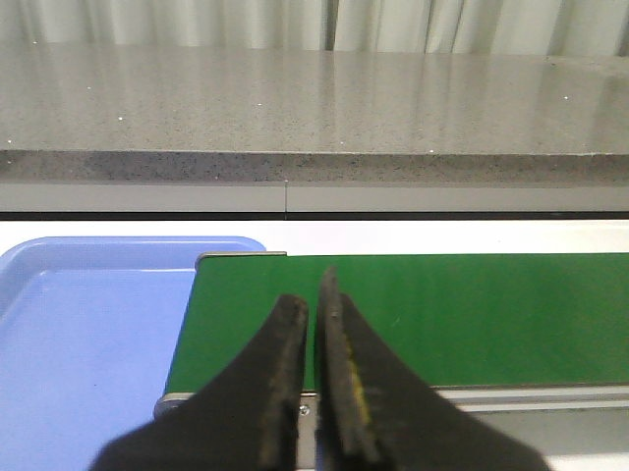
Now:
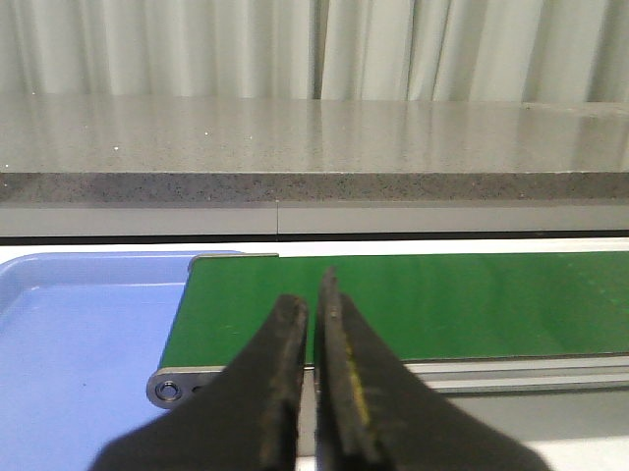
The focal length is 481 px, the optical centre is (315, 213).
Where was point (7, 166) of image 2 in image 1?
[9, 141]
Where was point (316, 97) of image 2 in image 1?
[330, 48]
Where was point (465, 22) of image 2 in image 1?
out of view
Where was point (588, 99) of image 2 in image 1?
[618, 52]
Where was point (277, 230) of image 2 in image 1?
[286, 208]
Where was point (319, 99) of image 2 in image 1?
[333, 51]
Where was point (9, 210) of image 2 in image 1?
[15, 187]
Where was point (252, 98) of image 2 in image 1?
[261, 49]
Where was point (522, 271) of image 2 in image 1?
[536, 277]
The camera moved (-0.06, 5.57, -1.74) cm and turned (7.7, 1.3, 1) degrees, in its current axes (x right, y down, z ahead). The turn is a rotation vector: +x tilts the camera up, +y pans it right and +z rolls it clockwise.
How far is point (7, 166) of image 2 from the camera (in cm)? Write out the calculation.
In image 1: (9, 141)
Lens distortion: small
With the camera's turn undone = (9, 141) rotated by (-7.7, -1.3, -1) degrees = (-4, 211)
Shift in y = 211 − 166 = 45 px
Pixels from centre = 211 − 213 = -2 px
Depth = (focal length × move down − pixels from centre × move ahead) ÷ shift = (481 × 5.57 − (-2) × (-1.74)) ÷ 45 = (2679.17 − 3.48) ÷ 45 = 2675.69 ÷ 45 = 59.5 cm
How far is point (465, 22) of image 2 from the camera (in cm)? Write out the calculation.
In image 1: out of view, so can't triangulate
Depth ≈ 112.0 cm
